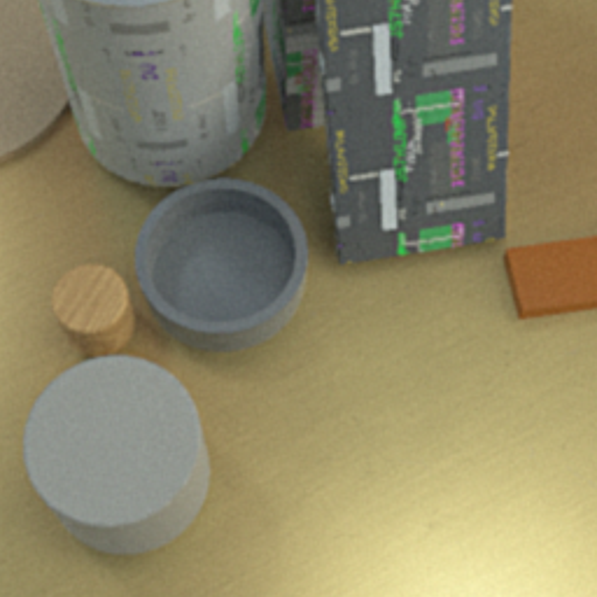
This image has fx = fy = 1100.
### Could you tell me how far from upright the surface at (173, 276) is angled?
90°

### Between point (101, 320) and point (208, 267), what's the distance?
2.0 inches

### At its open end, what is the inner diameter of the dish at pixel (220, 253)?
2.1 inches

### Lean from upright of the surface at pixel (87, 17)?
0°

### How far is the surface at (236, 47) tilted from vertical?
0°

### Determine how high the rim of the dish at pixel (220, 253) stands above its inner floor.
0.6 inches

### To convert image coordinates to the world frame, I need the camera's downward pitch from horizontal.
65°

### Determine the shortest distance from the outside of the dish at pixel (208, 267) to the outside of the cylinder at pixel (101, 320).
0.2 inches

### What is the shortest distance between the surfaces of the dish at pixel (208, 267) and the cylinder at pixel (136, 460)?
0.9 inches

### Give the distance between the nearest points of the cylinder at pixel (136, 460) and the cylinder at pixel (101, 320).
0.7 inches

